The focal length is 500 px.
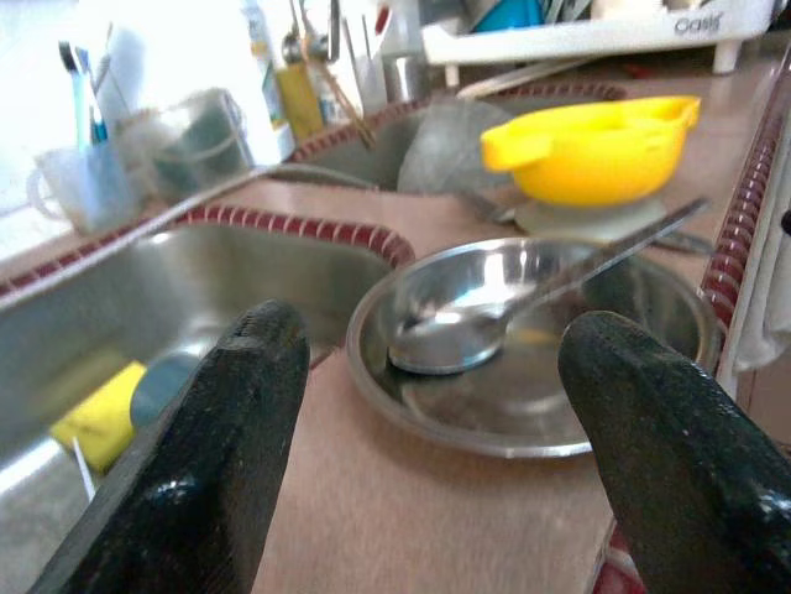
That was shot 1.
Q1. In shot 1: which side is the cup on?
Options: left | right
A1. left

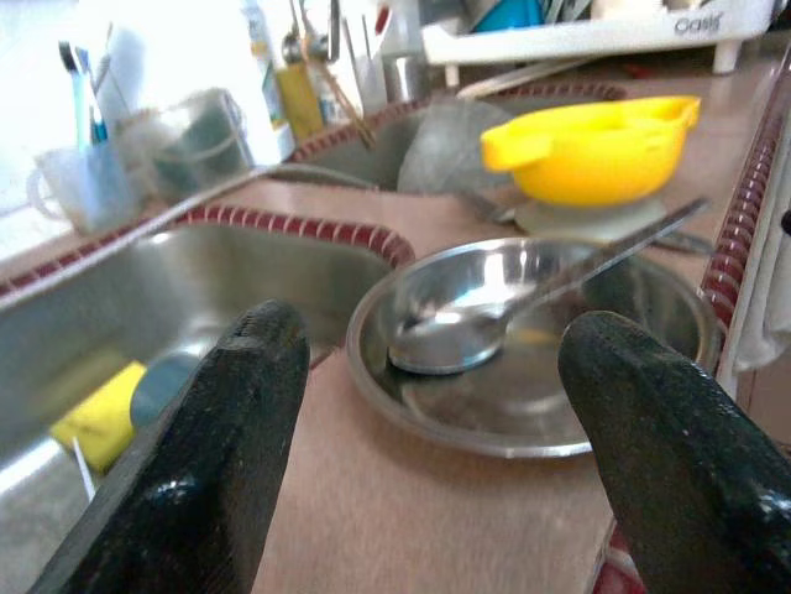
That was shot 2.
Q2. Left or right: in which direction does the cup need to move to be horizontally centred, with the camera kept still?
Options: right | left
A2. right

